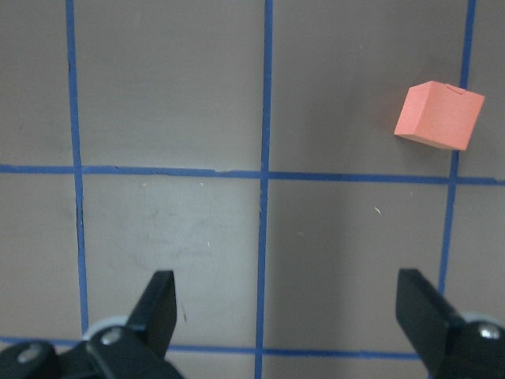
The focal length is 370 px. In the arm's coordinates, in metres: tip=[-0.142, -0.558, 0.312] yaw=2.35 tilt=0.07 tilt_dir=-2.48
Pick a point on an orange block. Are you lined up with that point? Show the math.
Orange block: at (439, 114)
Spot straight below the gripper: (271, 185)
Gap right in the picture ≈ 0.183 m
Gap up in the picture ≈ 0.082 m
Picture right, in the arm's axes = (cos(yaw), sin(yaw)) = (cos(2.35), sin(2.35)) = (-0.703, 0.711)
Picture up, in the arm's axes = (-sin(yaw), cos(yaw)) = (-0.711, -0.703)
Move = gap right × picture right + gap up × picture up = 0.183 × (-0.703, 0.711) + 0.082 × (-0.711, -0.703) = (-0.187, 0.072) m
New position = tip + move = (-0.142, -0.558) + (-0.187, 0.072) = (-0.329, -0.486) m
Length of the move = √((-0.187)² + 0.072²) = 0.200 m
Lined up (within 0.02 m)? 0.200 ≥ 0.02, so no
